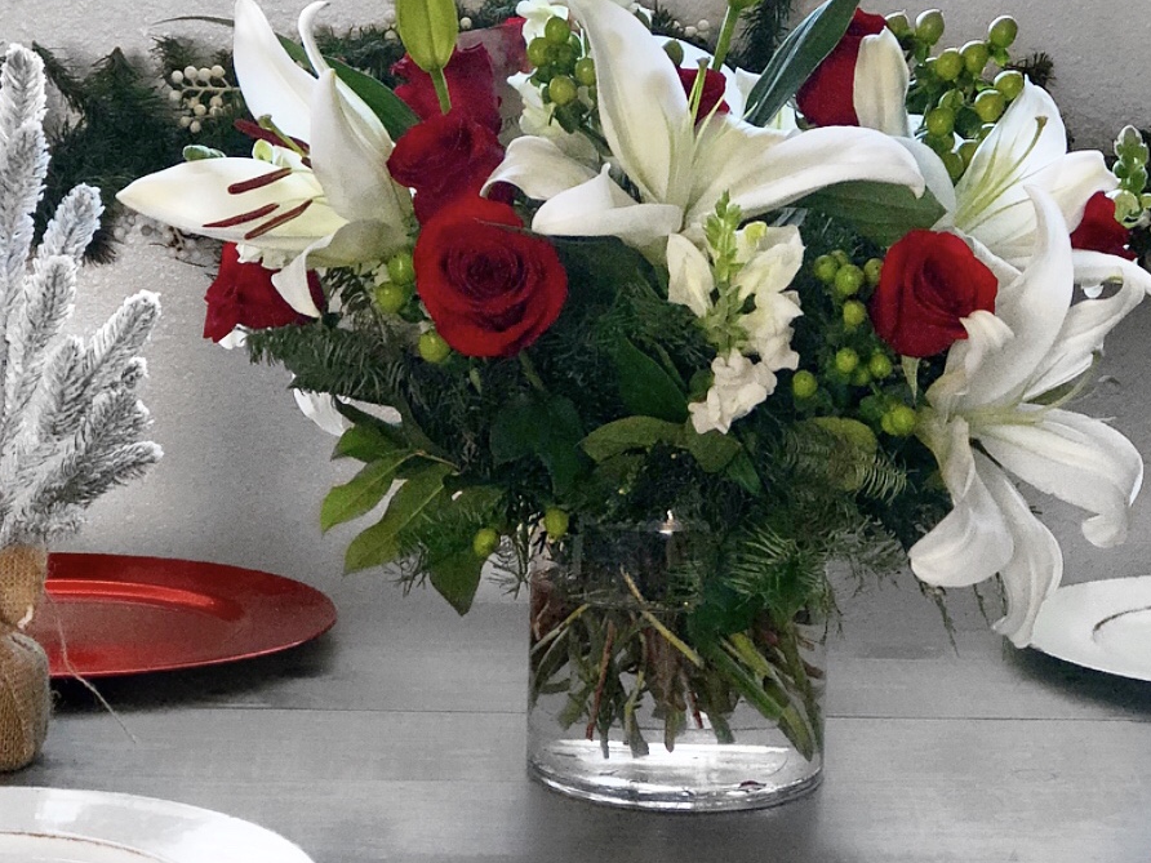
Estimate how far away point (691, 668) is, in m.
1.021
